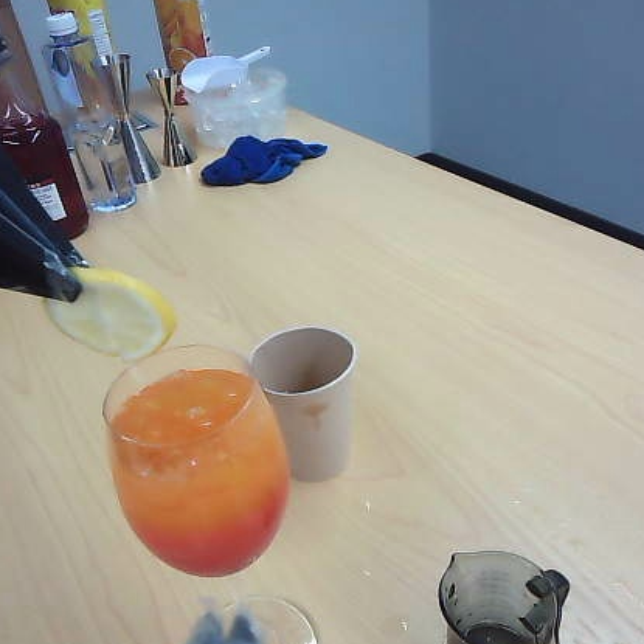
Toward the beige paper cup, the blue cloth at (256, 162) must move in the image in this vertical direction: down.
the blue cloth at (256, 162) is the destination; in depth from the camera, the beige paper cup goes farther
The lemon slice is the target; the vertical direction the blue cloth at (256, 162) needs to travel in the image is down.
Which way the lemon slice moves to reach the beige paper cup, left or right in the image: right.
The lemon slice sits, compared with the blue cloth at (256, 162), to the left in the photo.
